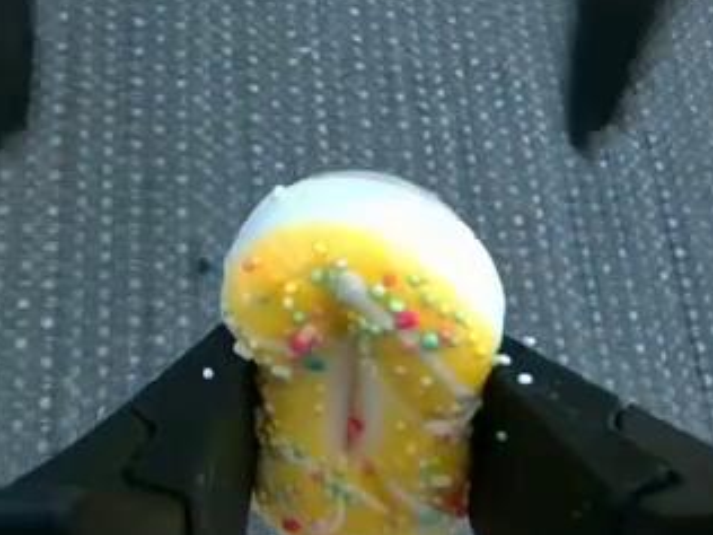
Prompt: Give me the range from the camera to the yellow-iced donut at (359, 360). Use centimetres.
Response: 8.5

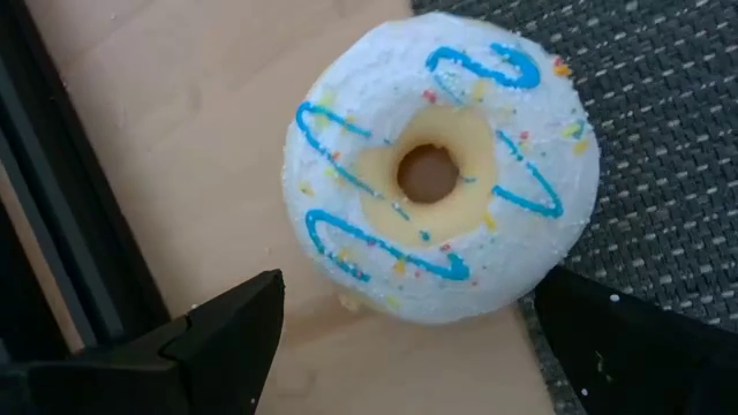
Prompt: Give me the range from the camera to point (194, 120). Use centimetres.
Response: 13.9

